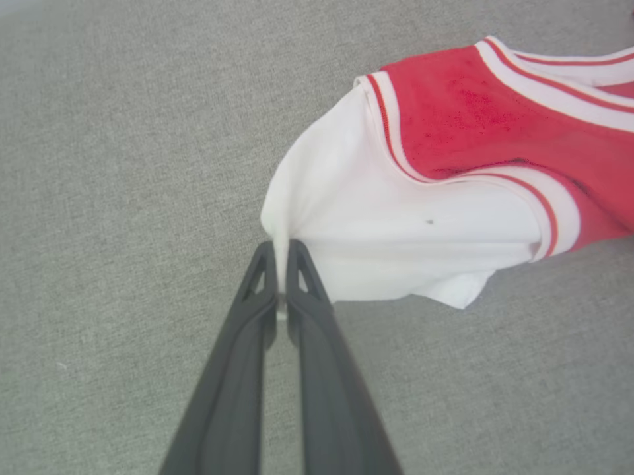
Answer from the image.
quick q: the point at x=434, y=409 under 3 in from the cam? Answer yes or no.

No.

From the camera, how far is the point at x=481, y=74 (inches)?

7.2 in.

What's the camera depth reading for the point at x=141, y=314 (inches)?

6.5 in.

